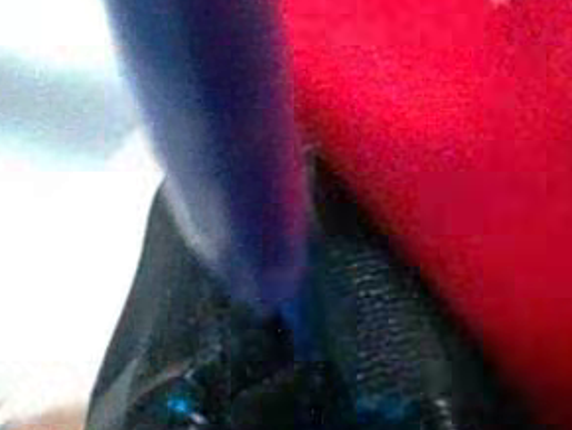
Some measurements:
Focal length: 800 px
Input: If I'm looking through this camera, how far away is the spot at pixel (x=269, y=385)?
Output: Roughly 0.065 m.
Input: If I'm looking through this camera, how far away is the spot at pixel (x=371, y=219)?
Output: Roughly 0.070 m.
Input: If I'm looking through this camera, how far away is the spot at pixel (x=365, y=352)?
Output: Roughly 0.063 m.
Input: If I'm looking through this camera, how far away is the spot at pixel (x=478, y=273)?
Output: Roughly 0.073 m.
Input: If I'm looking through this camera, how far away is the spot at pixel (x=139, y=342)?
Output: Roughly 0.065 m.
